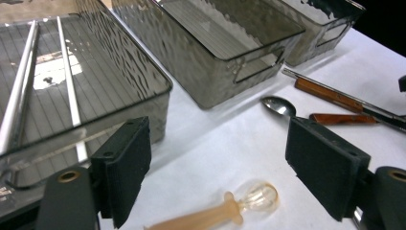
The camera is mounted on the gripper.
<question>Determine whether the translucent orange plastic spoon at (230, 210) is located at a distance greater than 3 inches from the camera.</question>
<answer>Yep</answer>
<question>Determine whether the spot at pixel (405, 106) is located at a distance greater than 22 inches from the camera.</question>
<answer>Nope</answer>
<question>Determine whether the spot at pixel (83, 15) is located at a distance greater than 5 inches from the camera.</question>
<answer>Yep</answer>
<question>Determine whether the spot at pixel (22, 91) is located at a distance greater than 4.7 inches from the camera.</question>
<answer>Yep</answer>
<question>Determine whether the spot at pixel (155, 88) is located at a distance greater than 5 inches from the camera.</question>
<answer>Yep</answer>
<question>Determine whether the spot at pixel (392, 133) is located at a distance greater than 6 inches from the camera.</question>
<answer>Yep</answer>
